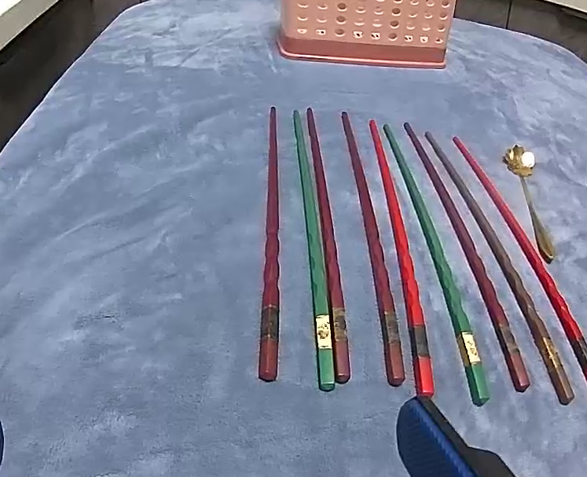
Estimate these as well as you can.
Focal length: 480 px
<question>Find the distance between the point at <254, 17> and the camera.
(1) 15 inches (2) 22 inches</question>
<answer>2</answer>
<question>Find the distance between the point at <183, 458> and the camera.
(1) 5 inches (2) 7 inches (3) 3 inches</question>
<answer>2</answer>
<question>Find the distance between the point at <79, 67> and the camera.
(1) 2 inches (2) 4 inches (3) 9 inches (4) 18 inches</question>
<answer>4</answer>
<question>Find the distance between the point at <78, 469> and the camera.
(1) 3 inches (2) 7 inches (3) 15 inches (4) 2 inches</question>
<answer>2</answer>
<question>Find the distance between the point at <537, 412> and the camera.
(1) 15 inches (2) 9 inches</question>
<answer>2</answer>
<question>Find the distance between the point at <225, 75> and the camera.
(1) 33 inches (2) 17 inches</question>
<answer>2</answer>
